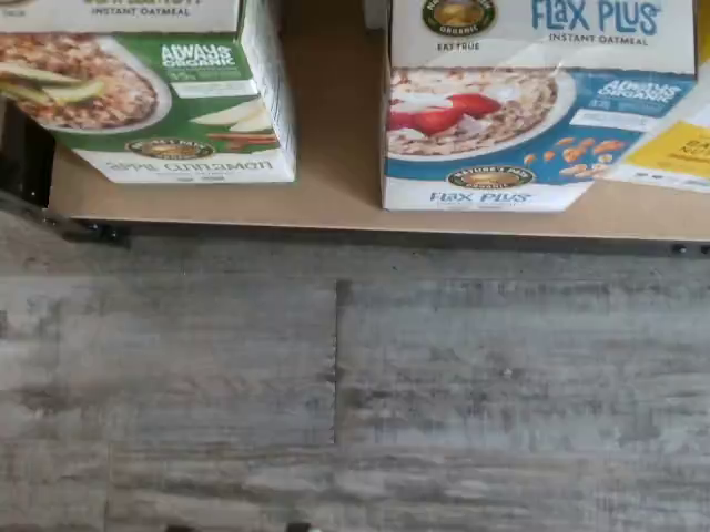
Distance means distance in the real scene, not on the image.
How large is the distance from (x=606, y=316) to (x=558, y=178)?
0.633 ft

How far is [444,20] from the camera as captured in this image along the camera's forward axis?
272 mm

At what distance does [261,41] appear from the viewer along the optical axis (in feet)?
1.026

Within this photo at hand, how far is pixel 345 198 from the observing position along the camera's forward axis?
1.552 feet

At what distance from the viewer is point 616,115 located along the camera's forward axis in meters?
0.306

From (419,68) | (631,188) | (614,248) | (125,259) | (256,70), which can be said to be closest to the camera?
(419,68)

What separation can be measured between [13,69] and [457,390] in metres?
0.376

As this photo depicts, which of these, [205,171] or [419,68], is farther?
[205,171]

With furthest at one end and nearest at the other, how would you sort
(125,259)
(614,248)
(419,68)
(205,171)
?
(125,259)
(614,248)
(205,171)
(419,68)

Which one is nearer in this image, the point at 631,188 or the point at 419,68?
the point at 419,68

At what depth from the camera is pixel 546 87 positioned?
0.931ft

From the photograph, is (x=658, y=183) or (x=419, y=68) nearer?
(x=419, y=68)

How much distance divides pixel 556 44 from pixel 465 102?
45 millimetres

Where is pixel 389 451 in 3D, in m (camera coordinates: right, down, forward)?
(0.020, 0.137, 0.529)

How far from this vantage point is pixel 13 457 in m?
0.537

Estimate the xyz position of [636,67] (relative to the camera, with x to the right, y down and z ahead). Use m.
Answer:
(0.108, -0.084, 0.269)

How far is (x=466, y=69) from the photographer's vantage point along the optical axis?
269 millimetres

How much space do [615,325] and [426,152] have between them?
0.270 m

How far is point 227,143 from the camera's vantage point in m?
0.381

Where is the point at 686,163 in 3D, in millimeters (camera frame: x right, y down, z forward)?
(194, -69, 405)

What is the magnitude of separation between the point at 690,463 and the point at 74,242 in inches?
20.47

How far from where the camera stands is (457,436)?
52.9 cm

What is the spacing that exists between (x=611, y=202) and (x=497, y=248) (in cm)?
9.6
